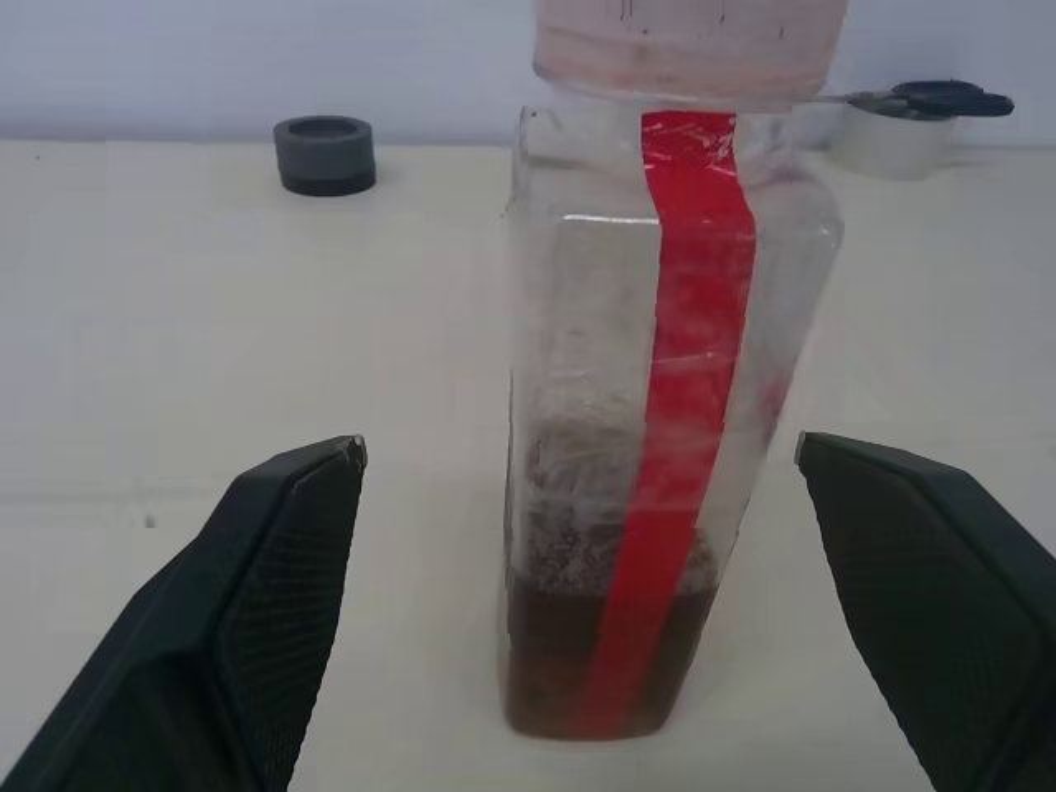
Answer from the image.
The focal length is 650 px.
width of the cap near column 324, row 152 (centimeters)? Round it.
=> approx. 6 cm
Distance of the cap near column 324, row 152 from the lens (centimeters)? Round it.
=> approx. 41 cm
